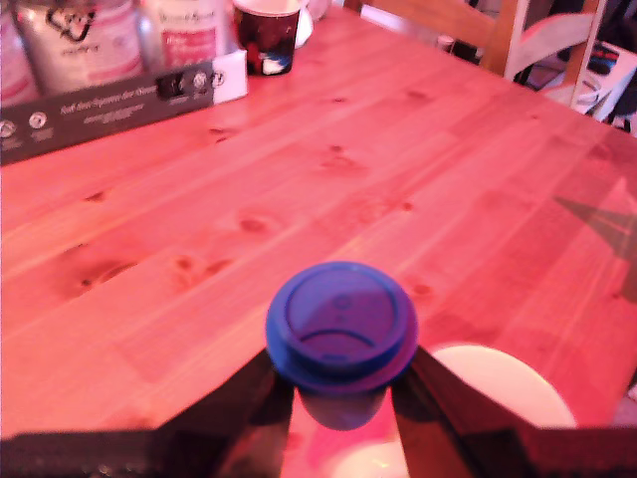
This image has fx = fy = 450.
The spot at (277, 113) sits 21 inches from the camera.
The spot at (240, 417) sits 3 inches from the camera.
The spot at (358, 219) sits 16 inches from the camera.
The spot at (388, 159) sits 19 inches from the camera.
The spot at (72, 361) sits 11 inches from the camera.
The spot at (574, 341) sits 13 inches from the camera.
